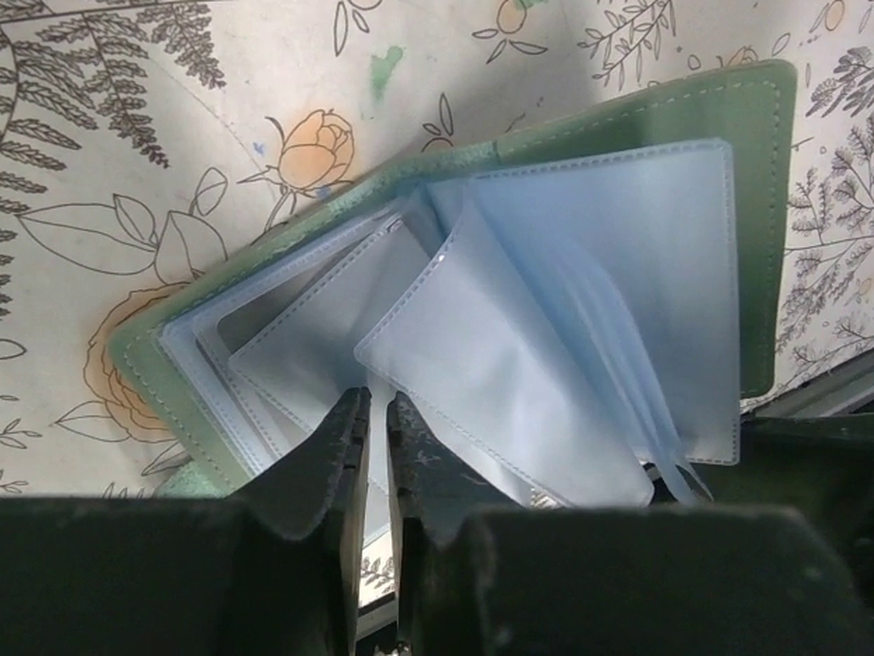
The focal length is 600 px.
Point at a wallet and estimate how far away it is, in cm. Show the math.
Location: (326, 312)
Edge pixels: (176, 432), (781, 256)
Apparent size = sqrt((781 - 176)^2 + (432 - 256)^2) = 630 px
Real size ≈ 15.5 cm
Distance = focal length * real size / apparent size = 600 * 15.5 / 630 = 14.8 cm
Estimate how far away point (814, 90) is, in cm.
20.6
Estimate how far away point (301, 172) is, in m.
0.134
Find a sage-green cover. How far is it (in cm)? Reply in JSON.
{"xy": [729, 104], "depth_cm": 12.3}
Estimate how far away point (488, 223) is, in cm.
14.4
